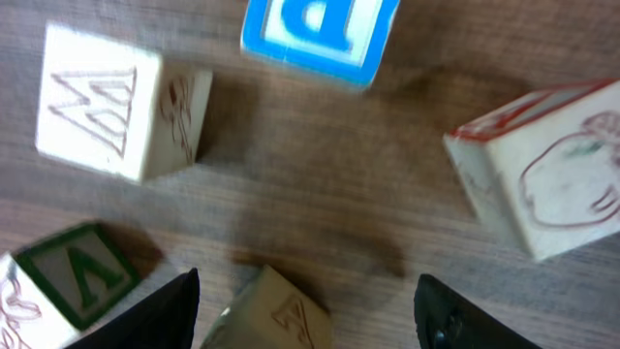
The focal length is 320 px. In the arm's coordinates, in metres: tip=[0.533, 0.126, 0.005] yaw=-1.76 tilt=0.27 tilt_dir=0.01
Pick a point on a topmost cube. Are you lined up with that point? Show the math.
Topmost cube: at (324, 35)
Spot straight below the gripper: (308, 270)
Offset right in the image ≈ 0.004 m
Offset up in the image ≈ 0.068 m
Image right, in the arm's axes = (cos(yaw), sin(yaw)) = (cos(-1.76), sin(-1.76)) = (-0.188, -0.982)
Image up, in the arm's axes = (-sin(yaw), cos(yaw)) = (0.982, -0.188)
Move = offset right × image right + offset up × image up = 0.004 × (-0.188, -0.982) + 0.068 × (0.982, -0.188) = (0.066, -0.017) m
Goal = tip + move = (0.533, 0.126) + (0.066, -0.017) = (0.599, 0.109) m
Distance to move = √(0.066² + (-0.017)²) = 0.068 m
Lined up (within 0.02 m)? 0.068 ≥ 0.02, so no
